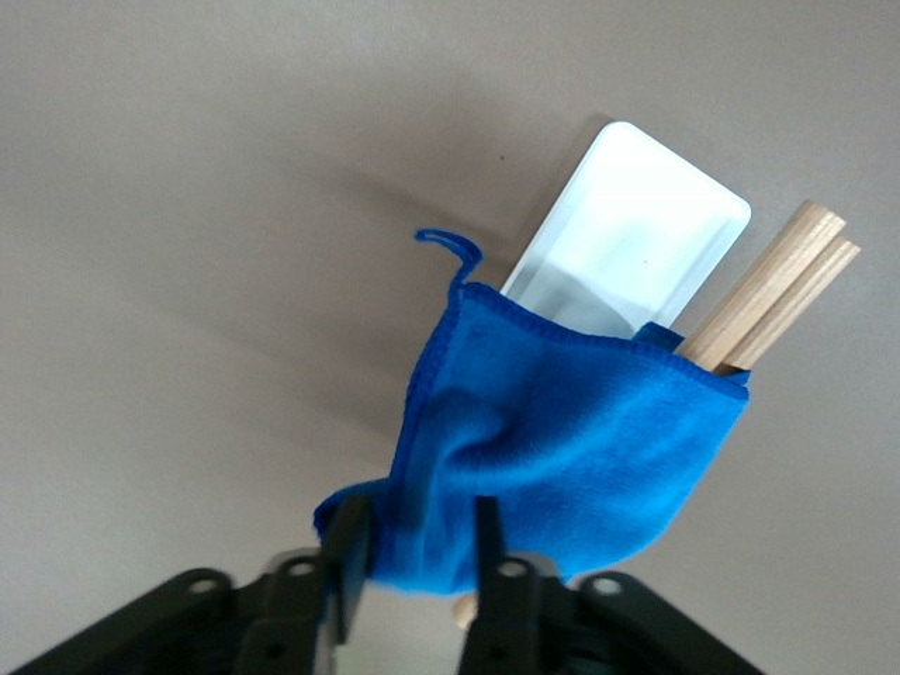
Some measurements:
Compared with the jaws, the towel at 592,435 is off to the right.
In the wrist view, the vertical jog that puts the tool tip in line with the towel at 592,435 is 3.1 cm up.
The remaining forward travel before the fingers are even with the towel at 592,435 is 1.6 cm.
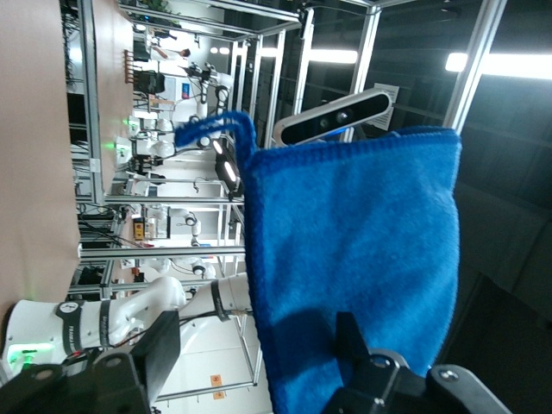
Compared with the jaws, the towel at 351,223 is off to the right.
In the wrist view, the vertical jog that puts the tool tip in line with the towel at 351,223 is 5.7 cm up.
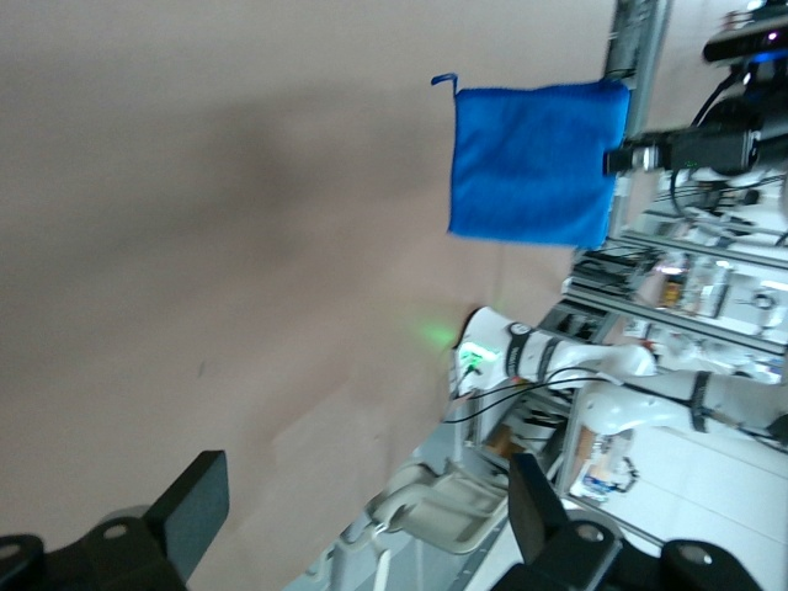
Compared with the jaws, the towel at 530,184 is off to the right.
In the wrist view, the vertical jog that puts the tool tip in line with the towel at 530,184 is 14.6 cm up.
